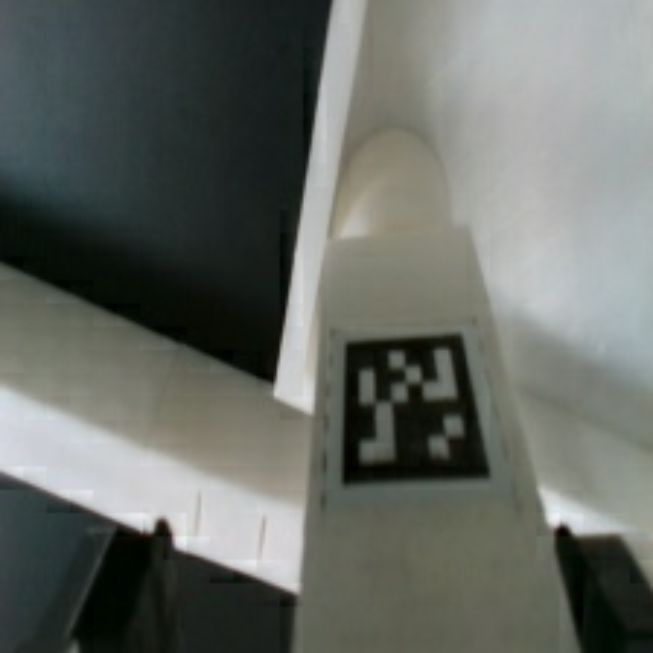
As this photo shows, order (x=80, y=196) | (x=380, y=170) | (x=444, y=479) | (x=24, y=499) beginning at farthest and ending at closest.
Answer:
1. (x=24, y=499)
2. (x=80, y=196)
3. (x=380, y=170)
4. (x=444, y=479)

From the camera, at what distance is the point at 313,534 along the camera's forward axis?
0.201 feet

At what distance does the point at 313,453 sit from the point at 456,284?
0.04 m

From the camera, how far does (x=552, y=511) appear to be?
5.21 inches

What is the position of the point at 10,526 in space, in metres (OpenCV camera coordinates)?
(-0.133, 0.048, 0.190)

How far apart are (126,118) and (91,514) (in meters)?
0.10

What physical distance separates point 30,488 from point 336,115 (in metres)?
0.16

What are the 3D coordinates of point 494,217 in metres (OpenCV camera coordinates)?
(0.047, -0.017, 0.134)

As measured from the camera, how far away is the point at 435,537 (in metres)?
0.06

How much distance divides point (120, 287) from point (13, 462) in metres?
0.04

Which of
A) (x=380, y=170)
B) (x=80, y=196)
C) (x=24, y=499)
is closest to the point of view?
(x=380, y=170)

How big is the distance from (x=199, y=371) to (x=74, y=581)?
0.08 meters

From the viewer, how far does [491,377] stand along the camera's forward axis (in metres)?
0.08

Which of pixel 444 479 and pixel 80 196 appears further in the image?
pixel 80 196

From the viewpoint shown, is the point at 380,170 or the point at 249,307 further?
the point at 249,307

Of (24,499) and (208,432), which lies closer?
(208,432)

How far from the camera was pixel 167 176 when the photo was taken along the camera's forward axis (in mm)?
137

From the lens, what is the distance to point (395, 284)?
0.299 feet

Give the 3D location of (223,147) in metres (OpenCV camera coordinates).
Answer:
(-0.031, -0.028, 0.133)

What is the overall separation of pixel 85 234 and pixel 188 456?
0.05 meters

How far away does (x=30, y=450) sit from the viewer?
0.13 m

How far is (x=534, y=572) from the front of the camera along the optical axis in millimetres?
57

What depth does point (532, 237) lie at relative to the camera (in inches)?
5.33
